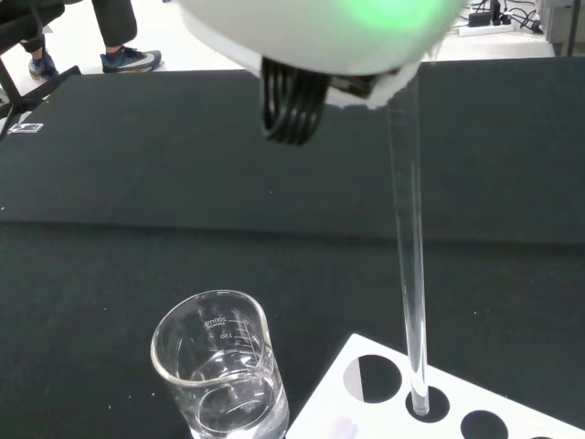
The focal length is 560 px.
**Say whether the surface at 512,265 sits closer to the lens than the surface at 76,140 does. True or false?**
true

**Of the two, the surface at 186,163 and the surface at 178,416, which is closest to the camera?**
the surface at 178,416

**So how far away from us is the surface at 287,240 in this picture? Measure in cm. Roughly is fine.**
51 centimetres

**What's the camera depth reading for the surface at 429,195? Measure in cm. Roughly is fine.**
53 centimetres

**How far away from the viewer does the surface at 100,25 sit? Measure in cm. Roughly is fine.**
243 centimetres

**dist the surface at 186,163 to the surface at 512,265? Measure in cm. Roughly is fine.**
36 centimetres

